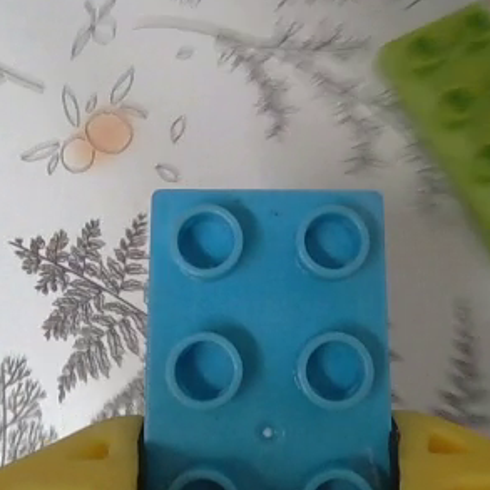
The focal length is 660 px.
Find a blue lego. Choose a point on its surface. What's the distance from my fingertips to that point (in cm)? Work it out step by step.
Where the fingertips would meet: pixel (264, 450), depth ≈ 9.3 cm
Blue lego: pixel (271, 487), depth ≈ 7.9 cm
Forward = object depth - fingertip depth = 7.9 - 9.3 = -1.4 cm
Right of the fingertips ≈ 0.1 cm
Down from the fingertips ≈ -0.1 cm
Distance = sqrt(forward^2 + right^2 + down^2) = sqrt((-1.4)^2 + 0.1^2 + (-0.1)^2) = 1.4 cm
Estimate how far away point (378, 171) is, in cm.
16.8
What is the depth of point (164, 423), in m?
0.081
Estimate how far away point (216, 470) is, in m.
0.078
